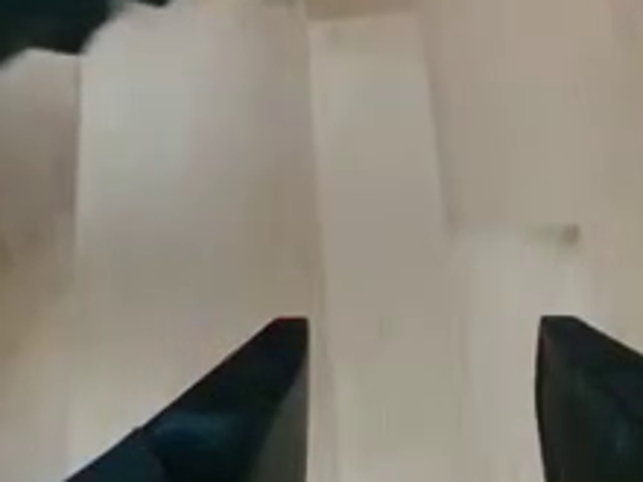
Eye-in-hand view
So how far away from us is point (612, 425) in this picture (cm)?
Looks like 8.2cm.
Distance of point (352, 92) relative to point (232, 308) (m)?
Roughly 0.098m.
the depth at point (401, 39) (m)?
It's 0.380m away.
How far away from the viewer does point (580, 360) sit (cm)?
The depth is 9.2cm.
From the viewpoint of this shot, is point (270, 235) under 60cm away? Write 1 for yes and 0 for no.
1
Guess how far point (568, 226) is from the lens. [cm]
Somewhere near 34.6cm.
